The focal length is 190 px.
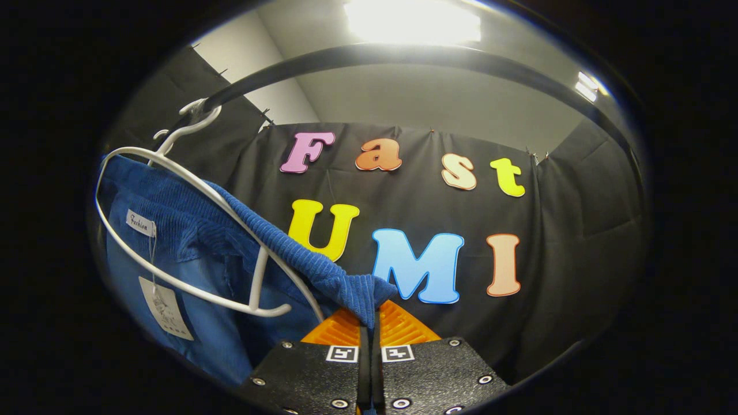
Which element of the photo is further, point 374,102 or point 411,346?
point 374,102

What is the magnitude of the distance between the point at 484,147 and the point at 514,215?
46.5 centimetres

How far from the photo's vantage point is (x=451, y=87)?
1.48 meters

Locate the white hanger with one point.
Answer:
[189,185]

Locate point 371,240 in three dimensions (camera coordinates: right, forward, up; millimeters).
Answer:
(5, 670, -118)

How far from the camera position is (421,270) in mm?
589

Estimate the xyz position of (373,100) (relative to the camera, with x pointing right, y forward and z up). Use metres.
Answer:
(0.040, 1.956, 1.601)

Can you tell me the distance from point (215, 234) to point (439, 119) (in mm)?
2592

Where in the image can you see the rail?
(404, 54)

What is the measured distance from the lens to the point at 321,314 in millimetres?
122

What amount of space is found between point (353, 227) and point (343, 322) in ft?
1.99

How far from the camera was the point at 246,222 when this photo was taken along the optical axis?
0.11 m

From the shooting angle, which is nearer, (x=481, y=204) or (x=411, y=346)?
(x=411, y=346)

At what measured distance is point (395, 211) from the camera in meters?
0.71

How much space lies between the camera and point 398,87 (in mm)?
1687

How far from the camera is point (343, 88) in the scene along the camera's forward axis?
1819 millimetres

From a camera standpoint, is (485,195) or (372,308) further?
(485,195)

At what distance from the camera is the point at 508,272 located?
537 mm

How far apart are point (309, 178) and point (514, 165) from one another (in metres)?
1.08
